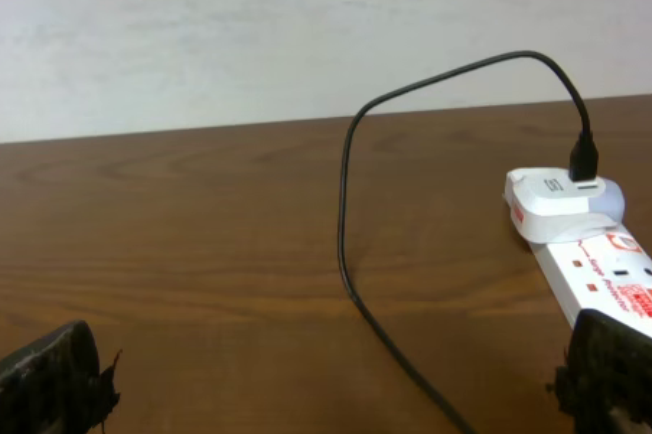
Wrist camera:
Is the white adapter at (566, 211) still farther away than 150 mm along the line the tool tip is pointing? Return a boolean.
True
Where is the white adapter at (566, 211) left-right relative to the gripper fingers, and how far?
Right by 163 mm
